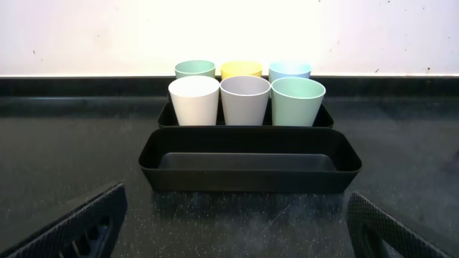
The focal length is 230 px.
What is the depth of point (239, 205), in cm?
27.5
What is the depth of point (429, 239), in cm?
5.7
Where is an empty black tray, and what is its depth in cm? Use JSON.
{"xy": [251, 172], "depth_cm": 25.8}
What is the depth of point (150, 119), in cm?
43.3
